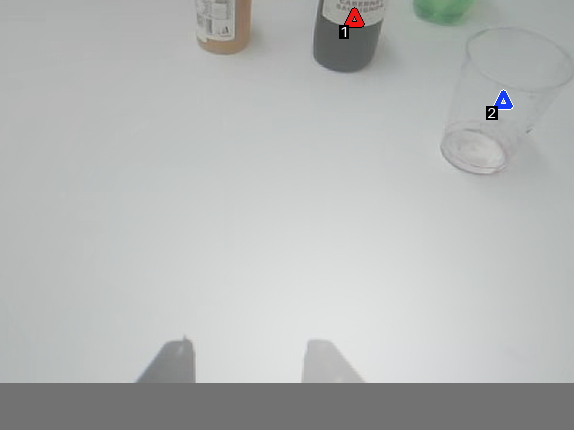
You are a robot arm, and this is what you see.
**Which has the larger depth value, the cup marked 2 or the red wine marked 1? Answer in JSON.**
{"answer": "red wine"}

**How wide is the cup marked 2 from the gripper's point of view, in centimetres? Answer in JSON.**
{"answer_cm": 6}

